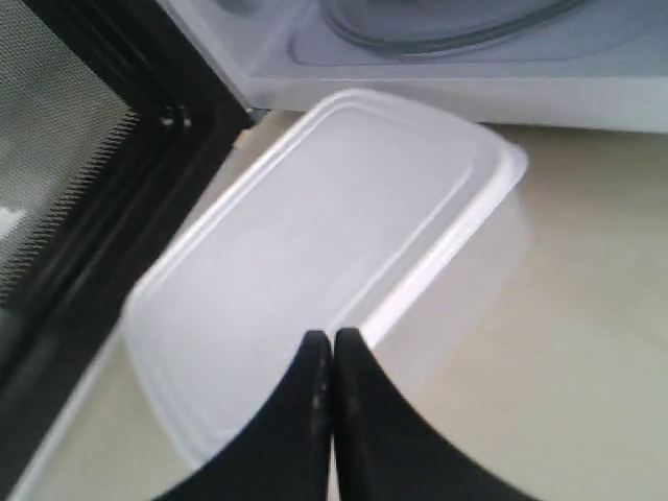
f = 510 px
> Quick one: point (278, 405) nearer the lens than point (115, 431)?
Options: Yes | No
Yes
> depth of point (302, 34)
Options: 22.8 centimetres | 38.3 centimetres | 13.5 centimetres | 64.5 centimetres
38.3 centimetres
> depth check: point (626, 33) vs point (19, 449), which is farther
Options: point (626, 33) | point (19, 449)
point (19, 449)
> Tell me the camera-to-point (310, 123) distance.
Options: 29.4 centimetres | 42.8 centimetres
29.4 centimetres
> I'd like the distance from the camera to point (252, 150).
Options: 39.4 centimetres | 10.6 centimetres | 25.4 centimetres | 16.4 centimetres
39.4 centimetres
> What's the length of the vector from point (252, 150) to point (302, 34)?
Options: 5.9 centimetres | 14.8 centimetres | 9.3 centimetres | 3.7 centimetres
9.3 centimetres
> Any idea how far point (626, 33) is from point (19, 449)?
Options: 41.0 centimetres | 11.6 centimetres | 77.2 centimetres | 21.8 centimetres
41.0 centimetres
